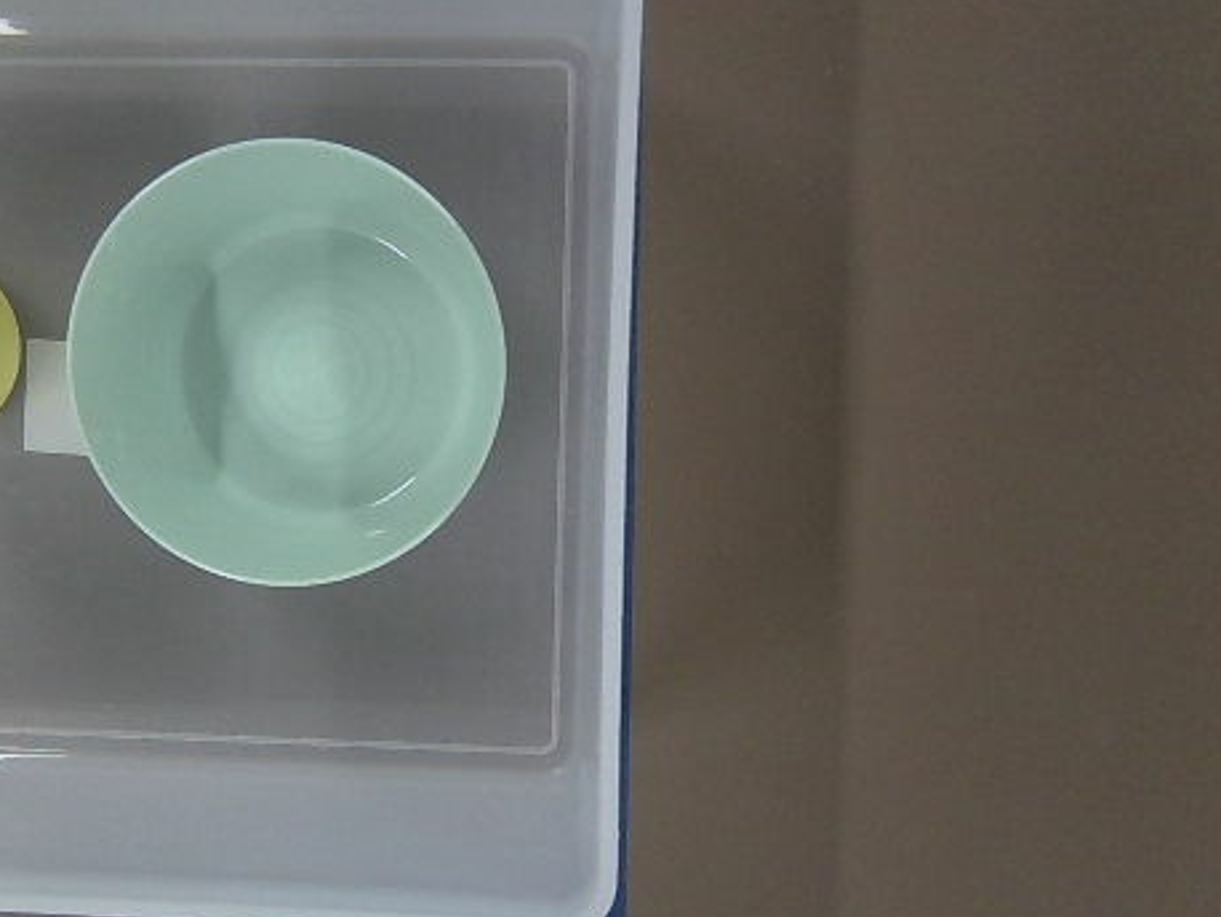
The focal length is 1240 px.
[request] To slide the pale mint-green bowl at pixel 291,363 away from the centre of the photo, which side of it should you push on, left or right?
[reply] right
[request] Is the pale mint-green bowl at pixel 291,363 farther from the left or right edge of the photo?
[reply] right
